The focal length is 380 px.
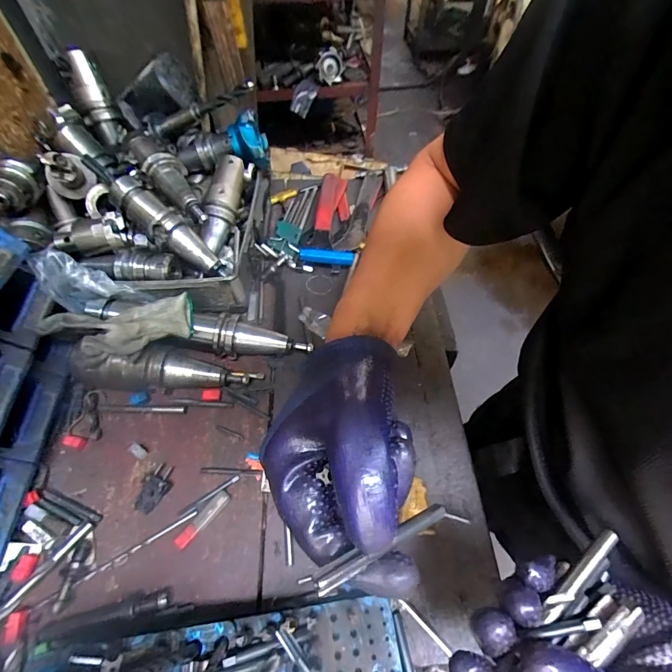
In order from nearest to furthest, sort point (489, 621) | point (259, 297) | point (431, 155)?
point (489, 621) → point (431, 155) → point (259, 297)

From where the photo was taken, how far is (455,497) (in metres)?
0.427

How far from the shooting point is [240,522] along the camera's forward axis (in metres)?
0.412

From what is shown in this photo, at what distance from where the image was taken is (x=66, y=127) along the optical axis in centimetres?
60.0

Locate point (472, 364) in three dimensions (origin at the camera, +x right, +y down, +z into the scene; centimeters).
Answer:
(52.6, 11.0, 147.1)

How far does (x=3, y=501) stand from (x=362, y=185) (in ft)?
2.245

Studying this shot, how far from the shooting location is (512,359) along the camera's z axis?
1474 millimetres

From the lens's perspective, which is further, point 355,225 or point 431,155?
point 355,225

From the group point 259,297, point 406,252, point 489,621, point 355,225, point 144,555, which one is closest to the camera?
point 489,621

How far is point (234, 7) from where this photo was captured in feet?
1.840

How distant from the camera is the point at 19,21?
1.898 feet

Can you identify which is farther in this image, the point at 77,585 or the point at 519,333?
the point at 519,333

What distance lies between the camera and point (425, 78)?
2368mm

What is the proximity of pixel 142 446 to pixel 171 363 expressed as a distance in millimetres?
102

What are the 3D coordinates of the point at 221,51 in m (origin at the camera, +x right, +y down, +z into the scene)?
(-0.182, -0.452, 0.607)

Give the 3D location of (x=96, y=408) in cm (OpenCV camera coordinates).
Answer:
(-30.1, 9.1, 48.0)

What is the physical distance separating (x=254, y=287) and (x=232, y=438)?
0.801 ft

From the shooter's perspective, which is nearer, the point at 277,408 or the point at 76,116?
the point at 277,408

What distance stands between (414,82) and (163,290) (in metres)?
2.496

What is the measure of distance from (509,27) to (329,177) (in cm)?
172.7

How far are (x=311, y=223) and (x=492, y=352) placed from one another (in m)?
1.080

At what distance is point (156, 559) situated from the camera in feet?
1.277

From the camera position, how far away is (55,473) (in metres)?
0.441
